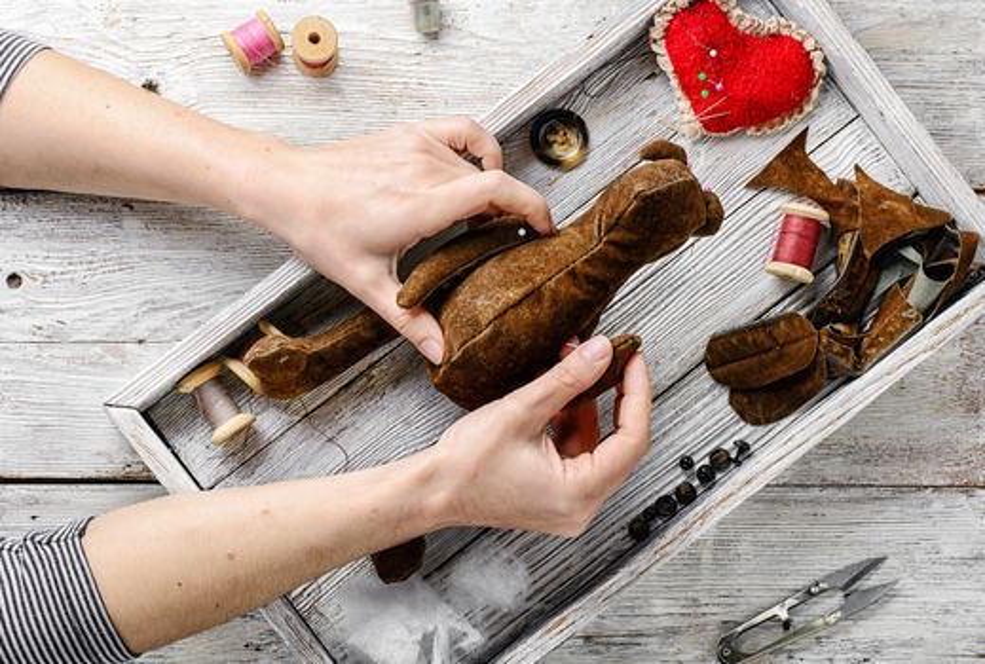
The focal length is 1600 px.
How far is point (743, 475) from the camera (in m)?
0.986
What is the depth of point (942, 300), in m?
0.976
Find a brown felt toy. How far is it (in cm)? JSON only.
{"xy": [511, 296], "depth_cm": 90.4}
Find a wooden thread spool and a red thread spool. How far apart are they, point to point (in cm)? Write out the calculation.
Wooden thread spool: at (215, 403), depth ≈ 99.2 cm
Red thread spool: at (798, 241), depth ≈ 99.5 cm
Difference in the image plane ≈ 37.5 cm
Depth difference = 99.5 - 99.2 = 0.3 cm
Total distance = sqrt(difference in the image plane^2 + depth difference^2) = sqrt(37.5^2 + 0.3^2) = 37.5 cm
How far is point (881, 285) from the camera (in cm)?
99.6
